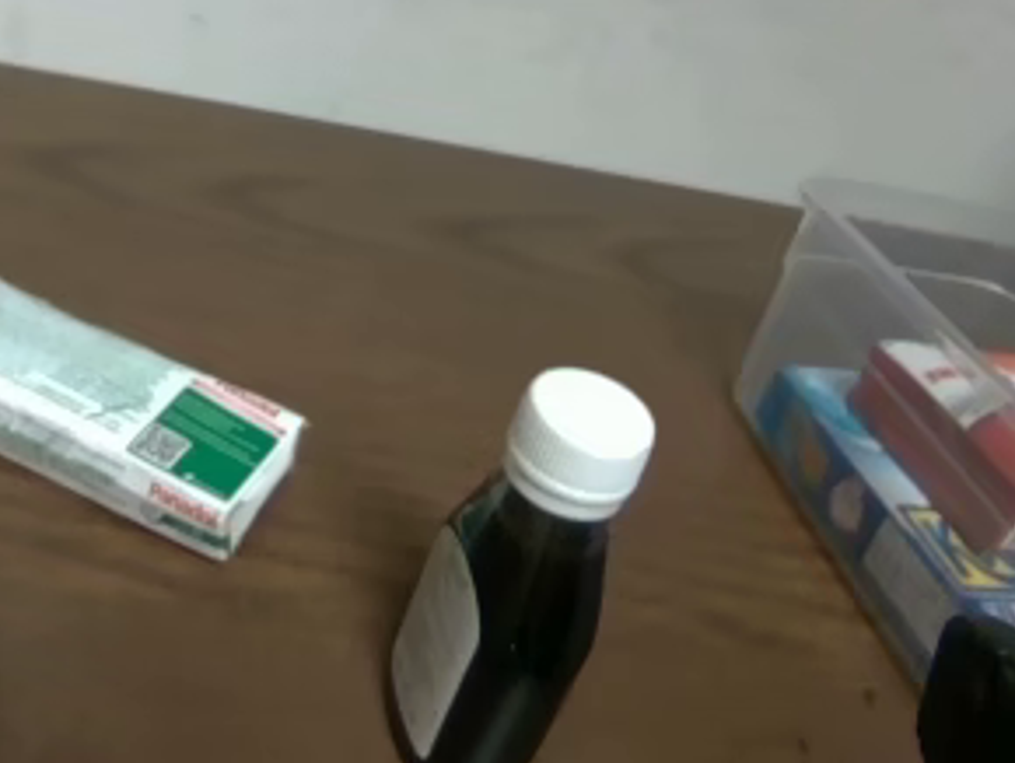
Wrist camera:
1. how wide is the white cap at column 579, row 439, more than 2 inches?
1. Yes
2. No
2
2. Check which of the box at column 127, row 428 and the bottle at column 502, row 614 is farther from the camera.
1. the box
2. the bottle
1
